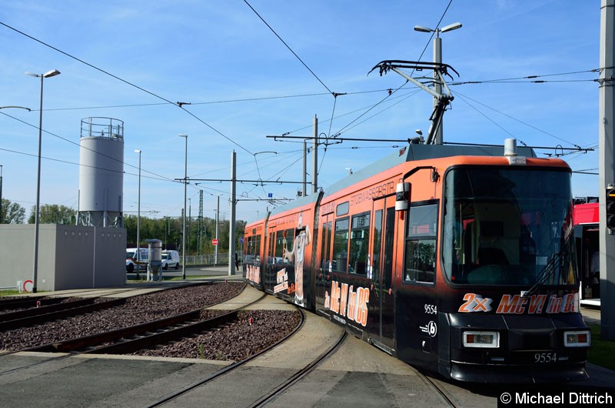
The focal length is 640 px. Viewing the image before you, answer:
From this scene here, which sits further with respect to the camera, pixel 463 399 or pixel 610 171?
pixel 610 171

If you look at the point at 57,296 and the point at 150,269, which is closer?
the point at 57,296

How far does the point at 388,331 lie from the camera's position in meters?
9.27

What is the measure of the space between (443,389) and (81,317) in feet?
44.3

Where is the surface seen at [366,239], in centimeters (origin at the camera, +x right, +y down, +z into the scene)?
(100, 59, 1080)

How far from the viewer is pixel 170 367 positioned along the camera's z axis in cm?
957

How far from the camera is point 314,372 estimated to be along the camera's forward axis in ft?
30.4

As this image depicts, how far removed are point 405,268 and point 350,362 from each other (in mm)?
2278

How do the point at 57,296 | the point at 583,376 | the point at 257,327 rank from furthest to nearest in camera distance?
the point at 57,296
the point at 257,327
the point at 583,376

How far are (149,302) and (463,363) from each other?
18.4m

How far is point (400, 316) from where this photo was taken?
8.75 meters

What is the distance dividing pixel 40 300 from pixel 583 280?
63.6 ft

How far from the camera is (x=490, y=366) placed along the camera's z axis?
7.20 metres

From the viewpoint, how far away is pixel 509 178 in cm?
783

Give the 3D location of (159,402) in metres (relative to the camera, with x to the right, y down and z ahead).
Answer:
(-1.69, 2.26, 7.29)

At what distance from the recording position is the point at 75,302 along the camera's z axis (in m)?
22.8

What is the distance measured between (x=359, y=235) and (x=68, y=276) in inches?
924

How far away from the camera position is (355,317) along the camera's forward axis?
11352mm

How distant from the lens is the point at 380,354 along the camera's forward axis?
11047 mm

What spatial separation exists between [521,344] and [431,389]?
1461 millimetres

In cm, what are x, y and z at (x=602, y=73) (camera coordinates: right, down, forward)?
(605, -267, 1309)

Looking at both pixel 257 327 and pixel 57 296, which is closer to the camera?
pixel 257 327

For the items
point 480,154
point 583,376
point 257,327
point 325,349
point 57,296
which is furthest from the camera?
point 57,296
